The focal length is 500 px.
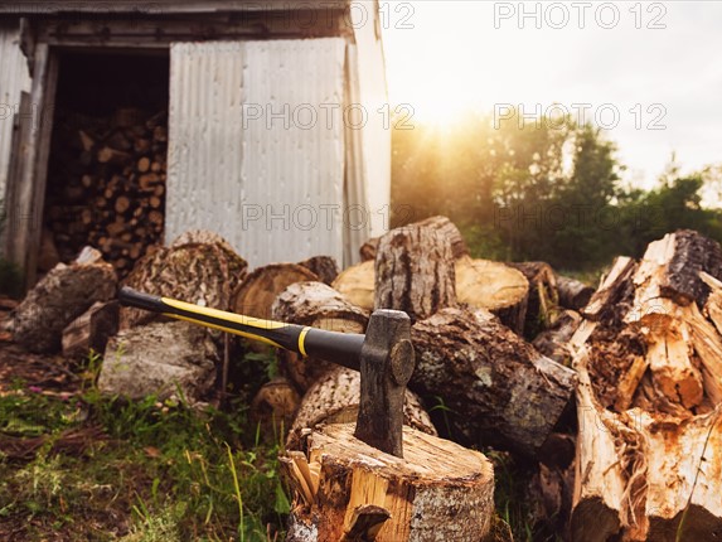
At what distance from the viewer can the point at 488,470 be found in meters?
1.42

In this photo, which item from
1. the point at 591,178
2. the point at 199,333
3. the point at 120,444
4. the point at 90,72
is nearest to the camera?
the point at 120,444

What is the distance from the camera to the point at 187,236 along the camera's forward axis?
363cm

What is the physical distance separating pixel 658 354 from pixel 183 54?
18.3ft

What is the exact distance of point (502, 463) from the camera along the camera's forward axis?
240cm

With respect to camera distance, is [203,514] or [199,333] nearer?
[203,514]

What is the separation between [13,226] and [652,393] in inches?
249

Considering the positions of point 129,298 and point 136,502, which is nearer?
point 136,502

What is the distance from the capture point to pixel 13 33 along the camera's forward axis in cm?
596

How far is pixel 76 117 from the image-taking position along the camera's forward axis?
6981 millimetres

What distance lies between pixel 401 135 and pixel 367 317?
1687 centimetres

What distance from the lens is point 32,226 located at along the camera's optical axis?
19.0 feet

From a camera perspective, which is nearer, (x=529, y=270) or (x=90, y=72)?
(x=529, y=270)

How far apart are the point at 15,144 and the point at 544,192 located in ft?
55.5

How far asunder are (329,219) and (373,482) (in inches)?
172

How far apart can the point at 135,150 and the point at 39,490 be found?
563 centimetres

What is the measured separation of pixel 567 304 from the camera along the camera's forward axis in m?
4.49

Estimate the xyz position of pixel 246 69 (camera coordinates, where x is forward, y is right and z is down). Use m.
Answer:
(5.69, -1.29, -2.27)

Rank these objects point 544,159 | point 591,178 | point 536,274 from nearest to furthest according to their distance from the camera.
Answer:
point 536,274 → point 591,178 → point 544,159

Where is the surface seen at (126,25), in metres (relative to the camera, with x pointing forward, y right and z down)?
(5.77, -2.67, -2.80)

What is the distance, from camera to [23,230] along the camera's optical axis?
5.70 metres

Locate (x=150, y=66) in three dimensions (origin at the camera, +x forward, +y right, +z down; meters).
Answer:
(7.62, -3.18, -3.09)

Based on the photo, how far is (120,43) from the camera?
19.0ft
